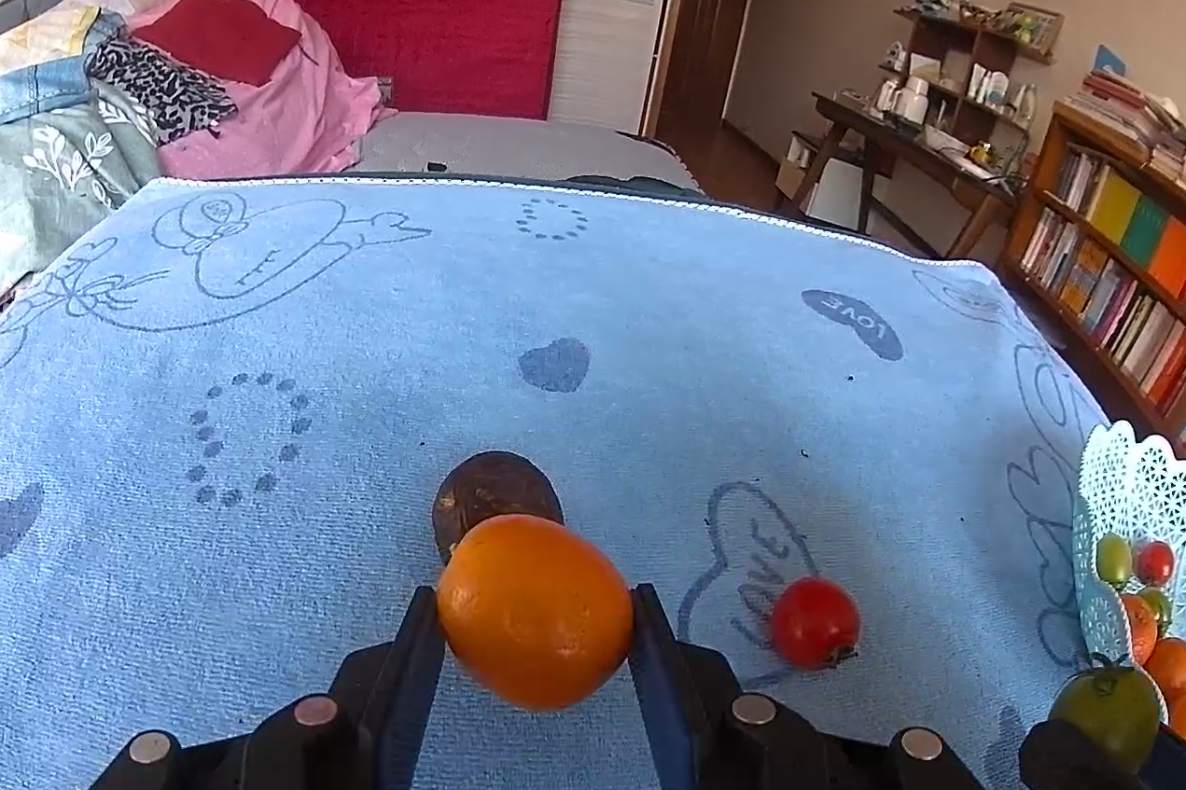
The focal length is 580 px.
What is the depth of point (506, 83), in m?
2.432
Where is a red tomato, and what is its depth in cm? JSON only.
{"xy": [815, 623], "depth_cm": 15.0}
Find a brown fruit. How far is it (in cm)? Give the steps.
Position in the image: (488, 492)
Edges: (431, 516), (548, 479)
Size in the image = √((548 − 431)² + (516 − 479)²) = 123 px
Physical size ≈ 3.6 cm
Distance from the camera = focal length × physical size / size in the image = 580 × 3.6 / 123 = 17.0 cm
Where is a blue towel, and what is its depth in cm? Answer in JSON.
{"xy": [260, 585], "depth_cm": 15.6}
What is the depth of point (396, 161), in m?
1.413
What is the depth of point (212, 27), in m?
1.067
